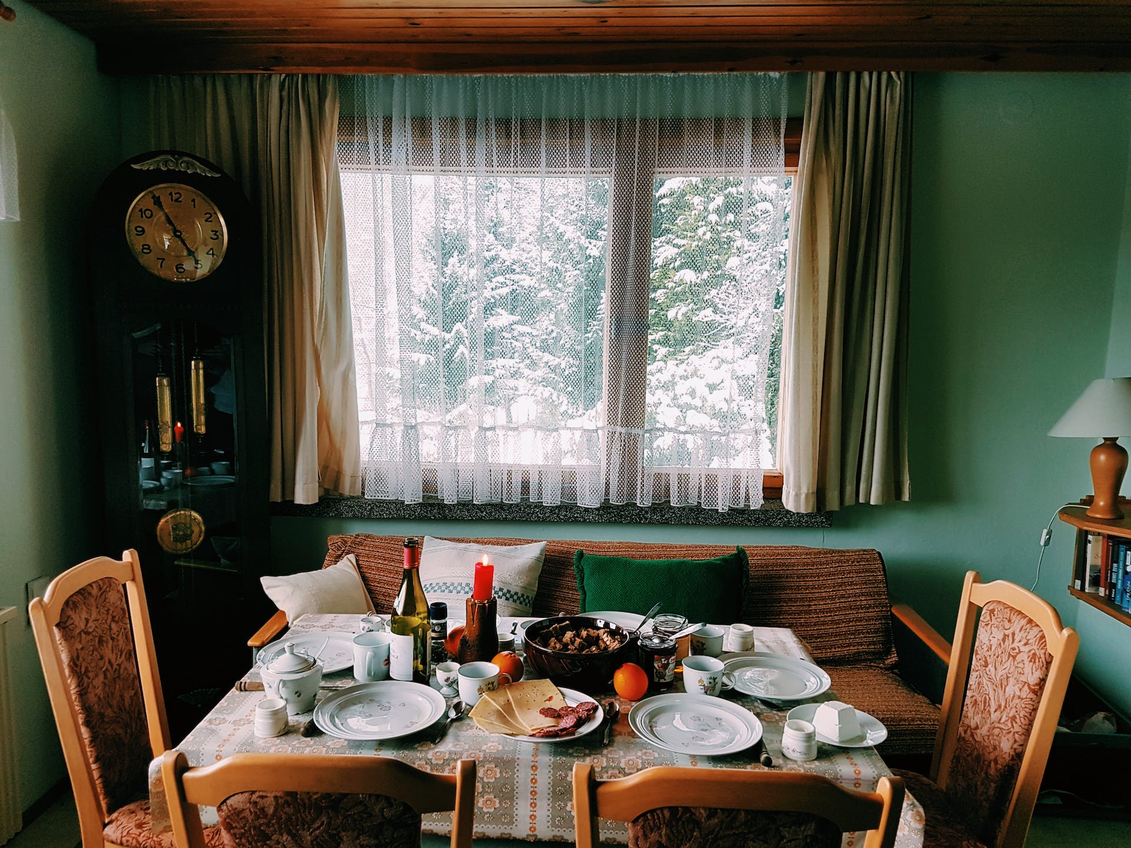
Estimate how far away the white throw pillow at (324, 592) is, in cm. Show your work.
Opposite edges: (274, 604), (363, 582)
Actual size across the line of sight ≈ 30.6 cm
Apparent size = √((363 − 274)² + (604 − 582)²) = 92 px
Focal length ≈ 730 px
Depth = focal length × actual size / apparent size = 730 × 30.6 / 92 = 242.8 cm
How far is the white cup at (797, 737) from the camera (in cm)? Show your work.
Opposite edges: (799, 719), (799, 760)
Actual size across the line of sight ≈ 7.6 cm
Apparent size = 760 − 719 = 41 px
Depth = focal length × actual size / apparent size = 730 × 7.6 / 41 = 135.3 cm
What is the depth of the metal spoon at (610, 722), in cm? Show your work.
Opposite edges: (610, 700), (608, 745)
Actual size across the line of sight ≈ 9.0 cm
Apparent size = √((610 − 608)² + (745 − 700)²) = 45 px
Depth = focal length × actual size / apparent size = 730 × 9.0 / 45 = 146.0 cm
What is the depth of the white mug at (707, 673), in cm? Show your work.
Opposite edges: (683, 682), (732, 682)
Actual size across the line of sight ≈ 10.6 cm
Apparent size = 732 − 683 = 49 px
Depth = focal length × actual size / apparent size = 730 × 10.6 / 49 = 157.9 cm
